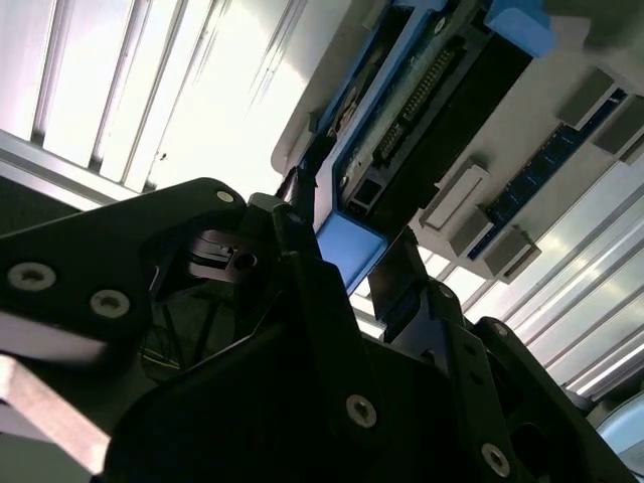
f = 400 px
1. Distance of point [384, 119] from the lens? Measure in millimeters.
129 millimetres.
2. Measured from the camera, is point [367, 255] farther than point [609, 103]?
No.
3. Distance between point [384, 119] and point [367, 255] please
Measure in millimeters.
44 millimetres.
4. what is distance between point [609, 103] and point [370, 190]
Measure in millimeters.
200 millimetres.
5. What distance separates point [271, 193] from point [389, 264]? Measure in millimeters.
173 millimetres.
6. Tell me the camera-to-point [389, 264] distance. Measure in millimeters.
142 millimetres.
